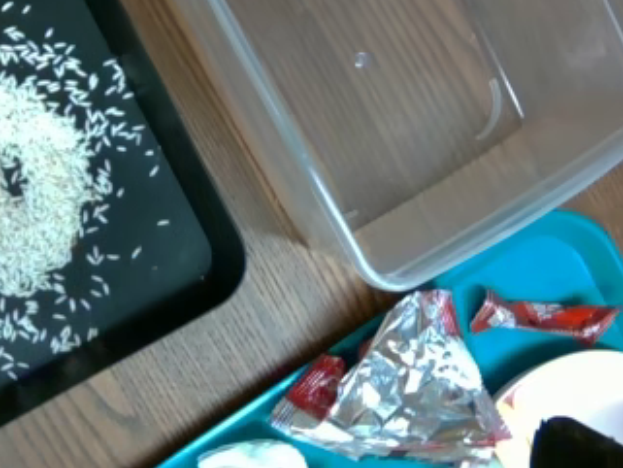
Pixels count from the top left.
> Suppose a fan blew on the plate at (587, 381) from the side that faces away from the centre of the picture. Which way would it get pushed, right or left?
left
> To move the foil at (410, 410) farther from the frame's centre, would a right or left pan of the camera help?
left
> Would panning the wrist camera slightly right bring the foil at (410, 410) nearer the image centre?
yes
